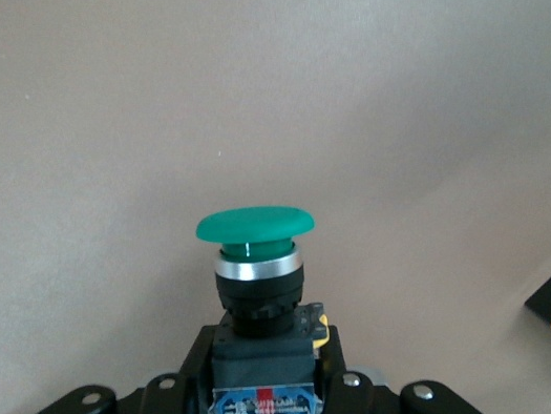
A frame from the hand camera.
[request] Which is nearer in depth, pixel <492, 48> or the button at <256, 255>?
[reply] The button at <256, 255>
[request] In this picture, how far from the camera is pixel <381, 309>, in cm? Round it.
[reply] 31 cm
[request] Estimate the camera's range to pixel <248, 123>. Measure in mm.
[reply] 279 mm
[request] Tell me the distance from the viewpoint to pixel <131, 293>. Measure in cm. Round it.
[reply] 31 cm
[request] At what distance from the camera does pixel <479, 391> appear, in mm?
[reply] 327 mm
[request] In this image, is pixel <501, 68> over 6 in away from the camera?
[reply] Yes
